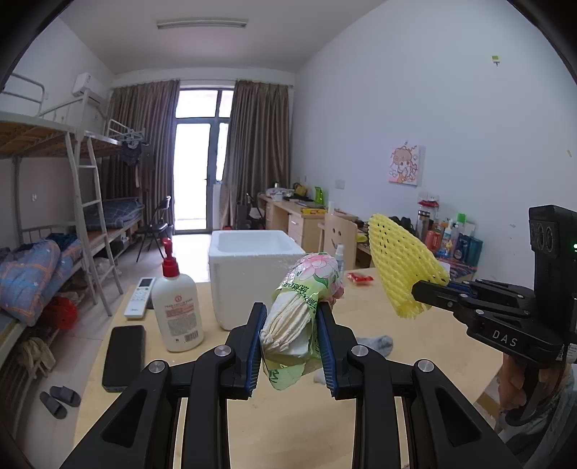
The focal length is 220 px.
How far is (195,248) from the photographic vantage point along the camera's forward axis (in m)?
2.96

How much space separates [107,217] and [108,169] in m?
1.16

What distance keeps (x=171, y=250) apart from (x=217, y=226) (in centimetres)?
362.4

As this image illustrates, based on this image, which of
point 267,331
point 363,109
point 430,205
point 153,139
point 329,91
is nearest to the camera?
point 267,331

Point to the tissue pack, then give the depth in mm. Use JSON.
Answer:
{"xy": [303, 318], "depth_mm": 102}

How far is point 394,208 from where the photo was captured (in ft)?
5.13

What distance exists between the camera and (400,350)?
377 mm

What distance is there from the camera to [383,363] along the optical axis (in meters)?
0.07

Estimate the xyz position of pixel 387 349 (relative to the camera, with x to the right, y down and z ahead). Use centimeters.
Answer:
(19.1, 19.2, 37.6)

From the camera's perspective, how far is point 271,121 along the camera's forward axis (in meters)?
3.33

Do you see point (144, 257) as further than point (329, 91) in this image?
Yes

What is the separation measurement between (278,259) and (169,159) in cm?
360.1

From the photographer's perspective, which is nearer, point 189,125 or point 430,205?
point 430,205

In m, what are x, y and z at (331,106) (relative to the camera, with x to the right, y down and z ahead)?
(0.502, -1.758, 2.258)

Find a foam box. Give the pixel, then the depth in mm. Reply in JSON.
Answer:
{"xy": [249, 274], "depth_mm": 383}

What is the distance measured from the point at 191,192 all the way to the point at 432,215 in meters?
3.54

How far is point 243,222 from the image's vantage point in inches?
132.47

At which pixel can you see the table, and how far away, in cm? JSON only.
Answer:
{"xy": [295, 426], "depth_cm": 22.9}

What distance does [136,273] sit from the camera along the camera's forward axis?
2031mm

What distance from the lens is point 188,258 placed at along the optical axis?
2.63m
